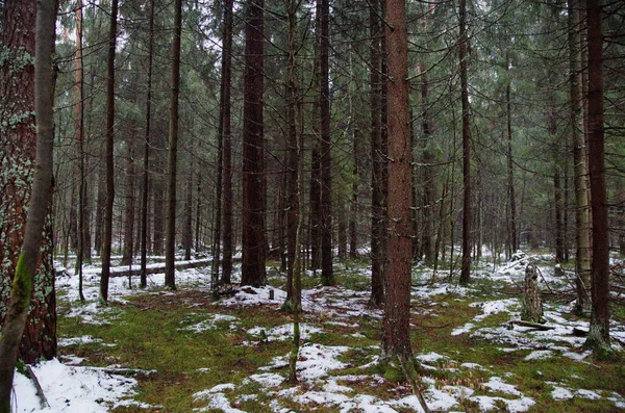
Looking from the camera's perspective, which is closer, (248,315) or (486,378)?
(486,378)

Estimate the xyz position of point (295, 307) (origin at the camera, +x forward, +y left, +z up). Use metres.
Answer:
(4.57, 0.21, -1.25)

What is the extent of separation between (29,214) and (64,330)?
5.97m

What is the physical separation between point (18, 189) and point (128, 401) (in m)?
2.70

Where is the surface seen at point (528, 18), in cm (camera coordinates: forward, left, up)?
(1189, -698, 609)

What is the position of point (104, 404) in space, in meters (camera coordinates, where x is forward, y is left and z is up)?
(4.03, 2.27, -2.17)

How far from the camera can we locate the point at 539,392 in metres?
4.45

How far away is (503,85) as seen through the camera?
18.1 meters

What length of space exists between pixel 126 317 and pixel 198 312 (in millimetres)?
1504

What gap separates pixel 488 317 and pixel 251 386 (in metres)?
6.74

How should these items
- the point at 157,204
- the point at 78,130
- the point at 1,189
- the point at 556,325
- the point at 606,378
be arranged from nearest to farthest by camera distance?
the point at 1,189 < the point at 606,378 < the point at 556,325 < the point at 78,130 < the point at 157,204

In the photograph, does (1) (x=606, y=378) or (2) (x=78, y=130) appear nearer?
(1) (x=606, y=378)

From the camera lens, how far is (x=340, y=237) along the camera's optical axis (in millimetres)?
17172

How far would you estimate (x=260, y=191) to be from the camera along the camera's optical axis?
10.5 metres

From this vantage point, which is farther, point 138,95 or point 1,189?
point 138,95

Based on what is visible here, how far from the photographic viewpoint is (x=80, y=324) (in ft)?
24.0

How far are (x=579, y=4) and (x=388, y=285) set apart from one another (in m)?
7.66

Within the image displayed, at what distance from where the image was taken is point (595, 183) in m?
5.70

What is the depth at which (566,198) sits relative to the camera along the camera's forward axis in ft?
61.7

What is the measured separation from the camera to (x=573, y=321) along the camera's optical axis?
8.10m

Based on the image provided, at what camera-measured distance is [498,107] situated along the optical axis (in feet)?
67.6

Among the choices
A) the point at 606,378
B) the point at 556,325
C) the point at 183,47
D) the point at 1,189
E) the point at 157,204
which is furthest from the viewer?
the point at 157,204

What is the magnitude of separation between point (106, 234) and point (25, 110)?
18.5 ft
